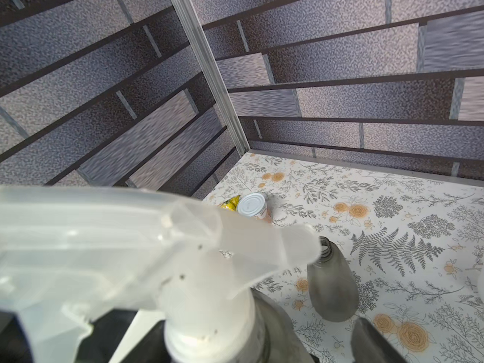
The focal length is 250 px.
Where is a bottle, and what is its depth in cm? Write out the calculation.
Location: (333, 290)
Opposite edges: (308, 284), (351, 274)
Apparent size = √((351 − 308)² + (284 − 274)²) = 44 px
Physical size ≈ 6.7 cm
Distance from the camera = focal length × physical size / apparent size = 250 × 6.7 / 44 = 38.1 cm
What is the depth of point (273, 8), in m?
0.56
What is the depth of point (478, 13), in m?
0.39
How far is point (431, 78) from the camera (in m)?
0.48
